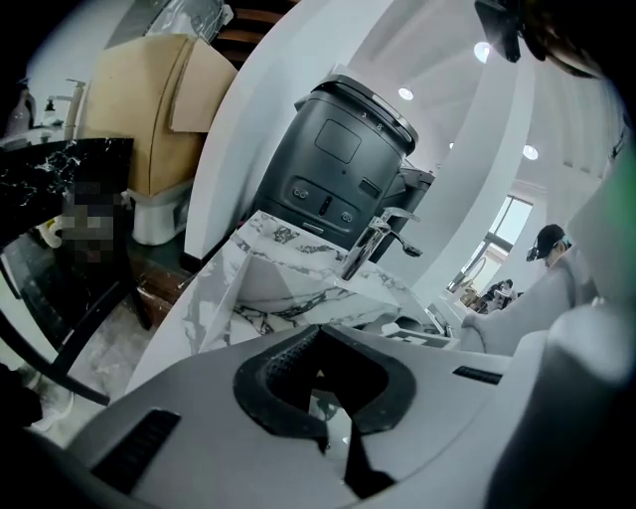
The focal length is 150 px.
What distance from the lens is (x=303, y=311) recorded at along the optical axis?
323 millimetres

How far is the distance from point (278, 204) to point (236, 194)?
30.1 cm

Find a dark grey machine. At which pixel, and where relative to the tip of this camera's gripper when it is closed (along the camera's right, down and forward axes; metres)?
(348, 164), offset (0.125, -0.422, 0.446)

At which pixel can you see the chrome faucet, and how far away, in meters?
(383, 234), 0.272 meters

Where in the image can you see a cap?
[548,245]

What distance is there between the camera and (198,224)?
53.2cm

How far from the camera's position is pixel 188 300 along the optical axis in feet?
0.284

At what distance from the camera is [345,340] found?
0.085 metres

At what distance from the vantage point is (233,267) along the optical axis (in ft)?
0.454

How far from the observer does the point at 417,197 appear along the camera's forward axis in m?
0.764

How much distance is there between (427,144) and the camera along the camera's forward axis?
122.53 inches

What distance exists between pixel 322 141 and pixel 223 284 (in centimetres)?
61.6

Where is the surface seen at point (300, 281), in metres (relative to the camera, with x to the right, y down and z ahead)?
(-0.029, 0.053, 0.279)

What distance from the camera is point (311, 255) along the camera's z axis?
0.343 m

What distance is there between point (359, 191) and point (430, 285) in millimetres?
498

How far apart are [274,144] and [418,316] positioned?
3.835 ft

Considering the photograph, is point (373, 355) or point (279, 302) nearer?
point (373, 355)

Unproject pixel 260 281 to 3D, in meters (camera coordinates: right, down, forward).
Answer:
(-0.103, 0.052, 0.270)

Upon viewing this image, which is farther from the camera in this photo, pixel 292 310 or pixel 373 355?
pixel 292 310

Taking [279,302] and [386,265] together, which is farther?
[386,265]
